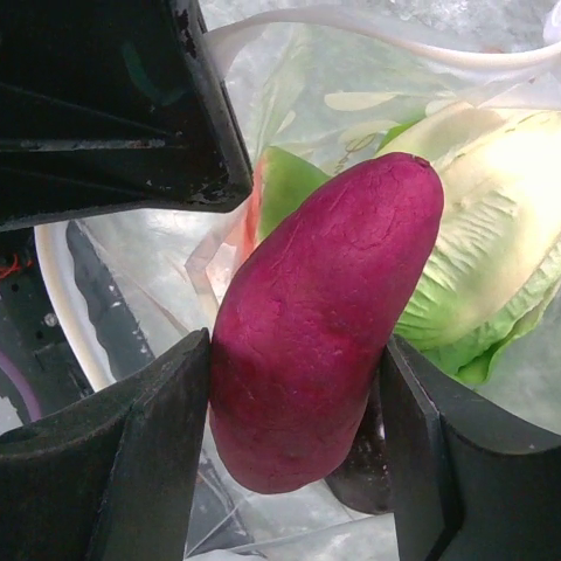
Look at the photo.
**Question:** Sideways move to line up with the food at 321,286, please. In centimeters, please. Use signs: + is right.
**Answer:** 0.6

**Question:** What distance is the food at 321,286 from the camera at (centimeters)?
**Answer:** 11.7

